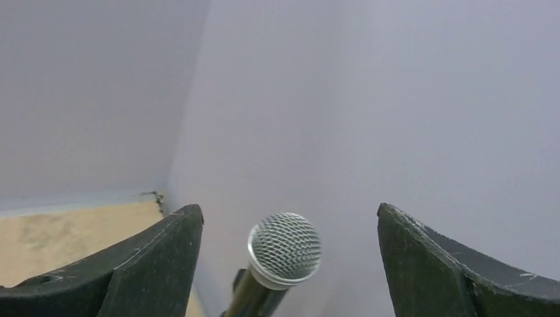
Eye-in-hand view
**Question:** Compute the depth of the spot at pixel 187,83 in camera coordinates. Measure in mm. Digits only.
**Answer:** 719

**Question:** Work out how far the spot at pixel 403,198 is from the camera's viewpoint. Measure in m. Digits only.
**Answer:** 0.344

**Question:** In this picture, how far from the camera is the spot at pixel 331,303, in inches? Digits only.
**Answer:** 16.8

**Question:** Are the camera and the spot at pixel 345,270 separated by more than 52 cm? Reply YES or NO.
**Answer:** NO

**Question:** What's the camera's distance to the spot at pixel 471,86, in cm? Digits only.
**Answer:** 29.5

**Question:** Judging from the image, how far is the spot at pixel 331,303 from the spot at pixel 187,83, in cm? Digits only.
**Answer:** 49.3

